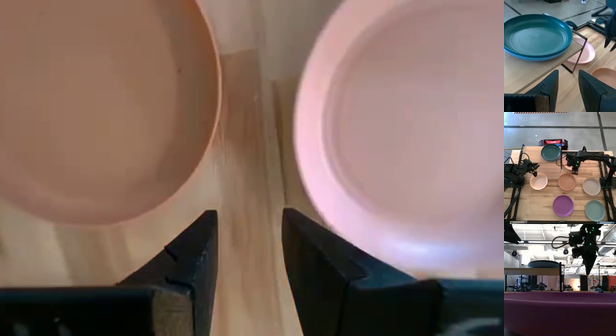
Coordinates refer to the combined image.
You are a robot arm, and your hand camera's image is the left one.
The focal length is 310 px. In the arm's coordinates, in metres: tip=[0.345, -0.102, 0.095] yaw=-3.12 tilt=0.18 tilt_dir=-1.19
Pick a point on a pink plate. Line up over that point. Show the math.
Pink plate: pixel (425, 123)
Going straight down, the gripper lands at: (247, 168)
Error right in the picture: about 0.115 m
Error up in the picture: about 0.032 m
Picture right, in the arm's axes = (cos(yaw), sin(yaw)) = (cos(-3.12), sin(-3.12)) = (-1.000, -0.022)
Picture up, in the arm's axes = (-sin(yaw), cos(yaw)) = (0.022, -1.000)
Move = error right * picture right + error up * picture up = 0.115 * (-1.000, -0.022) + 0.032 * (0.022, -1.000) = (-0.114, -0.035) m
New position = tip + move = (0.345, -0.102) + (-0.114, -0.035) = (0.231, -0.137) m
Distance to move = sqrt((-0.114)^2 + (-0.035)^2) = 0.119 m
Lined up before moving (within 0.02 m)? 0.119 >= 0.02, so no
